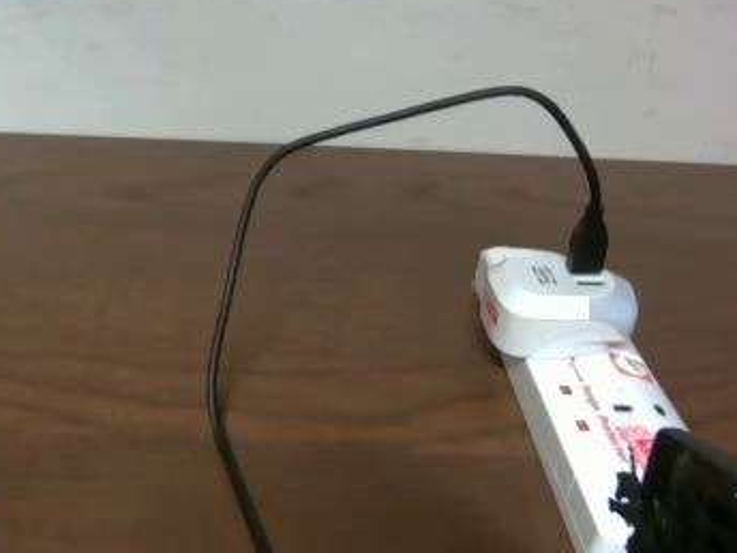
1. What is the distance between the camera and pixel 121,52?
55.7 cm.
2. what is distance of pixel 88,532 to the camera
26.9 cm.
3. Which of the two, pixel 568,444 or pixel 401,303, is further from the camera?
Pixel 401,303.
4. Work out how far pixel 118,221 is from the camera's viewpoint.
47.3 cm.
